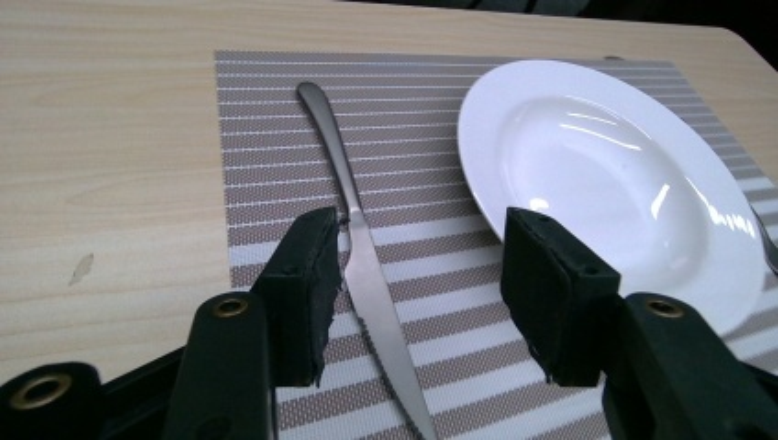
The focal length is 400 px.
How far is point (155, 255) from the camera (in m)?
0.194
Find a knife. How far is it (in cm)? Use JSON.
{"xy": [367, 288], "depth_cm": 21.1}
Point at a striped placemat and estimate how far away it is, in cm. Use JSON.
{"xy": [395, 94], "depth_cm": 29.2}
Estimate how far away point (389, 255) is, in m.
0.224
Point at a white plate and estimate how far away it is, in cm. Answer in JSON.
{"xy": [578, 151], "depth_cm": 29.7}
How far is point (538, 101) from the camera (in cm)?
28.6
